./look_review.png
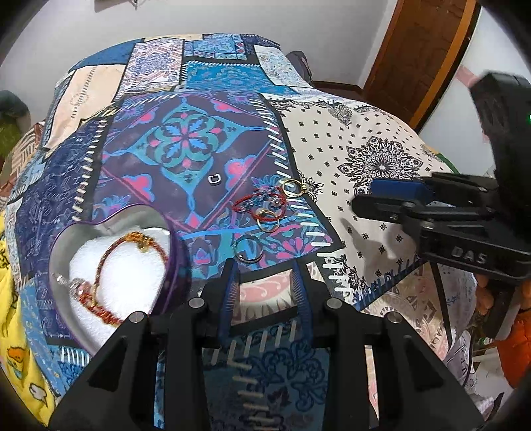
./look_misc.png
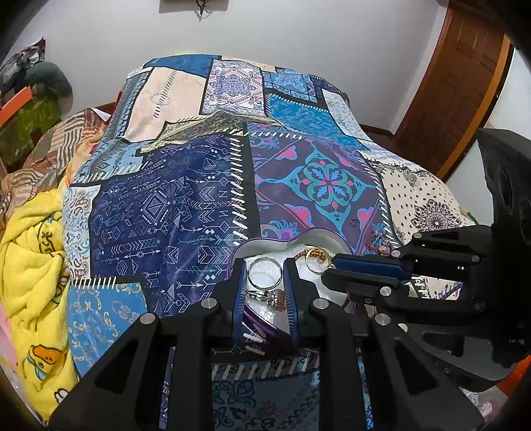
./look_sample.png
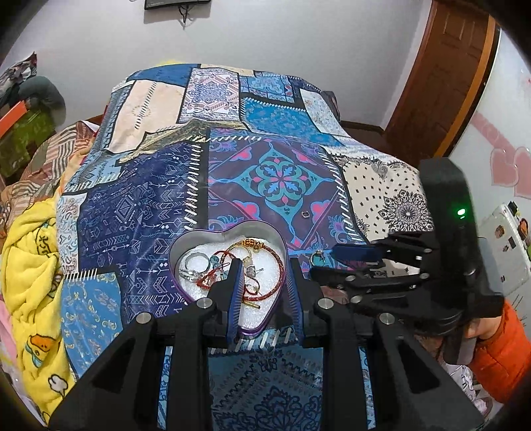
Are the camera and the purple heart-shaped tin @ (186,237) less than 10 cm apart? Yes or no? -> no
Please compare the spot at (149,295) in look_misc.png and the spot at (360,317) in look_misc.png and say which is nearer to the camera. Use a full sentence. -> Looking at the spot at (149,295) in look_misc.png and the spot at (360,317) in look_misc.png, what sits nearer the lens is the spot at (360,317) in look_misc.png.
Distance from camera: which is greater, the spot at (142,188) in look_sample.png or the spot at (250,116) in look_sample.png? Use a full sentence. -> Of the spot at (142,188) in look_sample.png and the spot at (250,116) in look_sample.png, the camera is farther from the spot at (250,116) in look_sample.png.
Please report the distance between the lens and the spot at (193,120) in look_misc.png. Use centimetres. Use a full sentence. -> From the lens, the spot at (193,120) in look_misc.png is about 38.5 cm away.
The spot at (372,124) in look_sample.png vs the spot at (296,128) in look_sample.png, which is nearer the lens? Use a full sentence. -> Weighing the spot at (372,124) in look_sample.png against the spot at (296,128) in look_sample.png for camera distance, the nearer is the spot at (296,128) in look_sample.png.
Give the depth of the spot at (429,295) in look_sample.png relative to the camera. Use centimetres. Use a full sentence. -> The spot at (429,295) in look_sample.png sits 8.6 cm from the camera.
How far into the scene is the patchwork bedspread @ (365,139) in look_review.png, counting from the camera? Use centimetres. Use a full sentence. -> From the lens, the patchwork bedspread @ (365,139) in look_review.png is about 23.8 cm away.
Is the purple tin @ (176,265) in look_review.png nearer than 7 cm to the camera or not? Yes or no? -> no
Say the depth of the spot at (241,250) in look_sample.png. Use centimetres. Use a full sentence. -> The spot at (241,250) in look_sample.png appears at a camera distance of 17.6 cm.
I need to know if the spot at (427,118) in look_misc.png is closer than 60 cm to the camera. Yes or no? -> no
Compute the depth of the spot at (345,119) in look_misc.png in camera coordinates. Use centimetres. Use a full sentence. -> The depth of the spot at (345,119) in look_misc.png is 59.6 cm.
